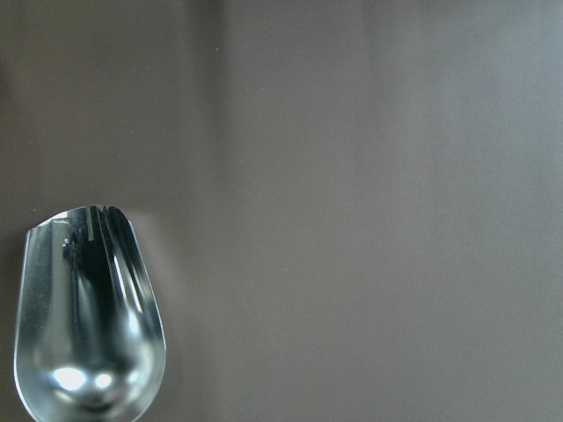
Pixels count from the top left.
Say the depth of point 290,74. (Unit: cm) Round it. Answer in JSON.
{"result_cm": 29}
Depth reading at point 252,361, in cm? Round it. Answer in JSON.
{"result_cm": 30}
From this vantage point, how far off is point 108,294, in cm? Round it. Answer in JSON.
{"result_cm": 27}
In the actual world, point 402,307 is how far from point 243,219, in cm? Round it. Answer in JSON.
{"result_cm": 14}
